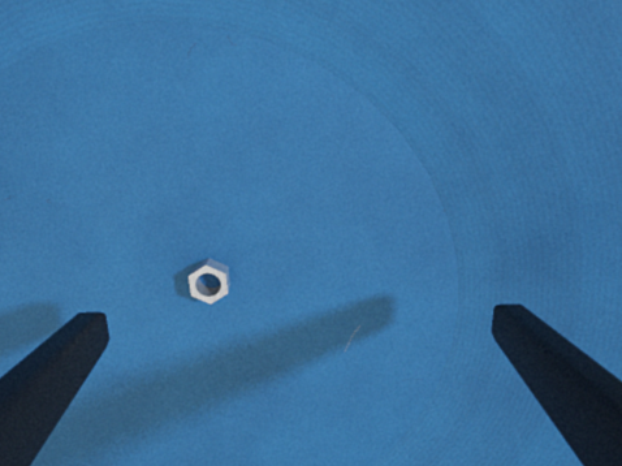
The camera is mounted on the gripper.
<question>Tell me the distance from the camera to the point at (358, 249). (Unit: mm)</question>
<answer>Roughly 116 mm</answer>
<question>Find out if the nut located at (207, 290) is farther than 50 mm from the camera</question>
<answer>Yep</answer>
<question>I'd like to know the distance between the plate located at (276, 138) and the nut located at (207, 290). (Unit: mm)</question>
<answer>Roughly 45 mm</answer>
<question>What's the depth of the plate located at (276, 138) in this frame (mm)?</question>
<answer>Roughly 105 mm</answer>
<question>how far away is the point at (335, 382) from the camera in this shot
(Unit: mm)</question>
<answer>Roughly 130 mm</answer>
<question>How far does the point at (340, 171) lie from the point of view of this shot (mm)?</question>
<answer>Roughly 108 mm</answer>
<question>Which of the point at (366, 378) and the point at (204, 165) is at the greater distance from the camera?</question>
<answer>The point at (366, 378)</answer>
